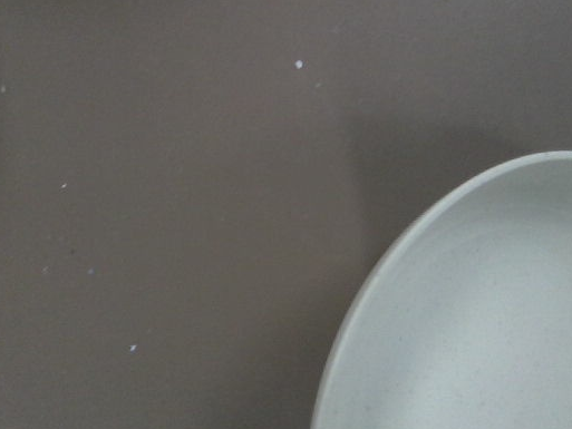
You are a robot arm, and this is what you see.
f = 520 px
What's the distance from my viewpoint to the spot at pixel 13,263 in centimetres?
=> Roughly 20.3 cm
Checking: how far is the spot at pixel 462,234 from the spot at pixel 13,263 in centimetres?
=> Roughly 17.3 cm
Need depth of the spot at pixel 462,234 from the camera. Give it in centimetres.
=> Roughly 19.1 cm
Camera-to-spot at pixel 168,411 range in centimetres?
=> Roughly 20.9 cm
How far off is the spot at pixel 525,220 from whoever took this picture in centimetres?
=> Roughly 19.6 cm
